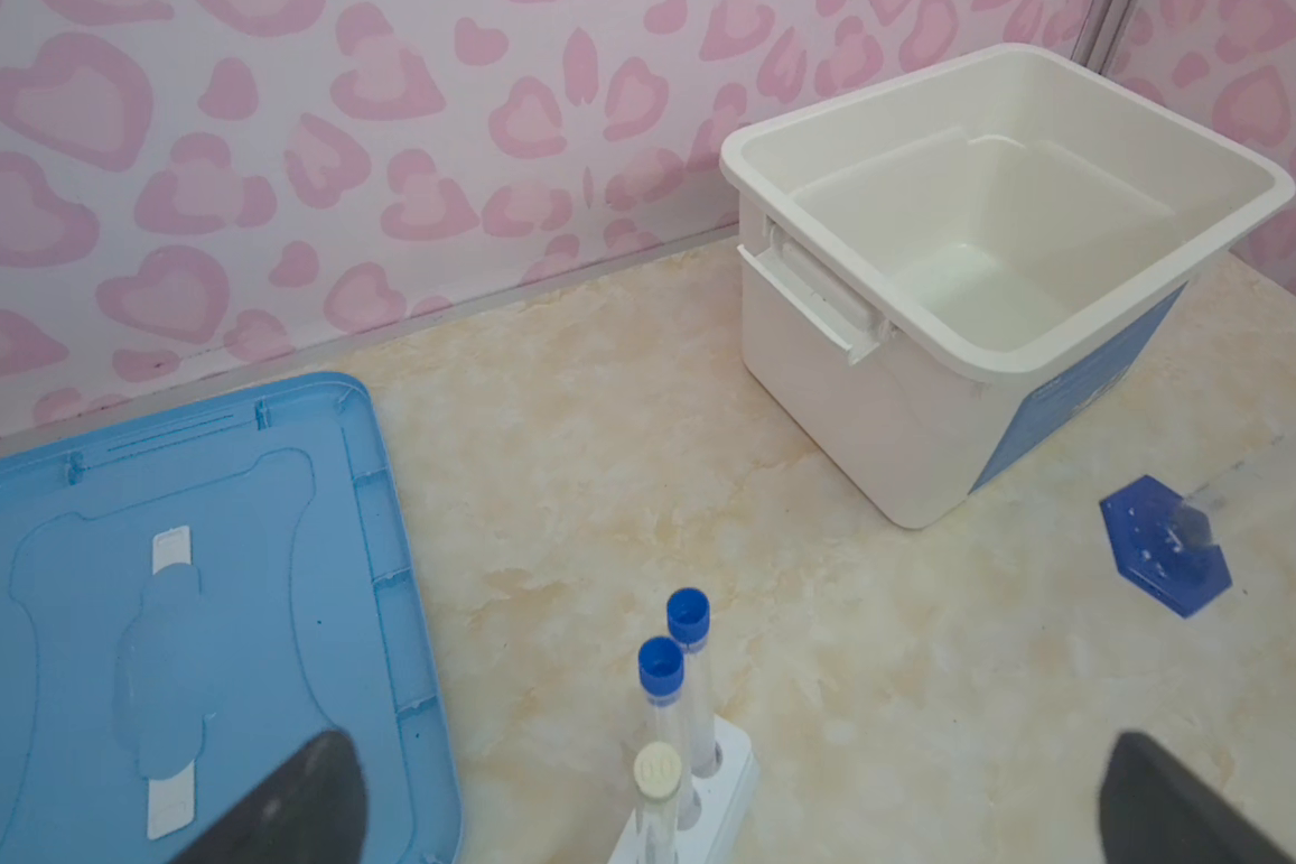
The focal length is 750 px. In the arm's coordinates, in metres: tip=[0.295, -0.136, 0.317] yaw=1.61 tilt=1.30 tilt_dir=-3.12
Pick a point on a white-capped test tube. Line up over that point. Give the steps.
White-capped test tube: pixel (658, 769)
Where the gripper would land: below the image
Offset right in the image ~ -0.008 m
Offset up in the image ~ 0.055 m
Image right, in the arm's axes = (cos(yaw), sin(yaw)) = (cos(1.61), sin(1.61)) = (-0.039, 0.999)
Image up, in the arm's axes = (-sin(yaw), cos(yaw)) = (-0.999, -0.039)
Move = offset right * image right + offset up * image up = -0.008 * (-0.039, 0.999) + 0.055 * (-0.999, -0.039) = (-0.055, -0.010) m
Goal = tip + move = (0.295, -0.136) + (-0.055, -0.010) = (0.240, -0.146) m
Distance to move = sqrt((-0.055)**2 + (-0.010)**2) = 0.056 m
Lined up before moving (within 0.02 m)? 0.056 >= 0.02, so no
